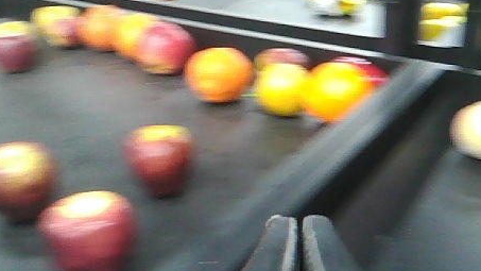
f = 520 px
Relative to the camera, the round dark red apple located at (159,151) sits at a depth of 59.5 cm.
From the image, the width of the round dark red apple located at (159,151) is estimated at 7.1 cm.
